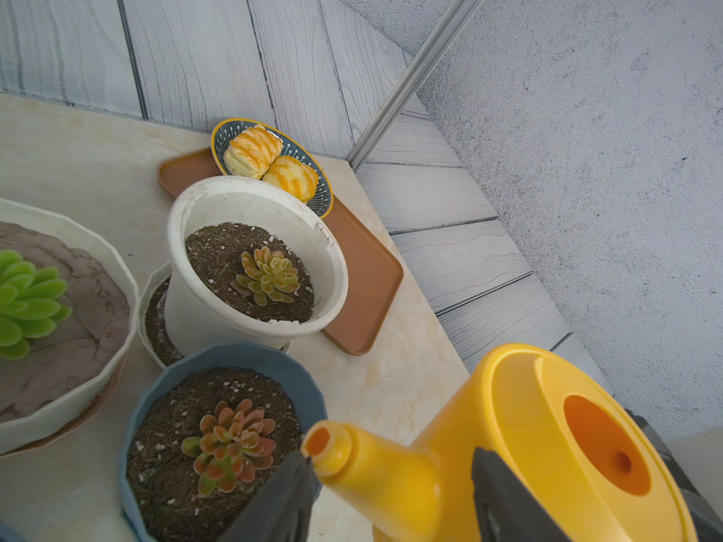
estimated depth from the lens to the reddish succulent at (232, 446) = 22.4 cm
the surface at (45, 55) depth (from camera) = 38.2 cm
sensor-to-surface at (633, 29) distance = 45.2 cm
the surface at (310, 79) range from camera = 57.4 cm
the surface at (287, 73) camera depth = 54.4 cm
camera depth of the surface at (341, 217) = 63.9 cm
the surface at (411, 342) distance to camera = 57.9 cm
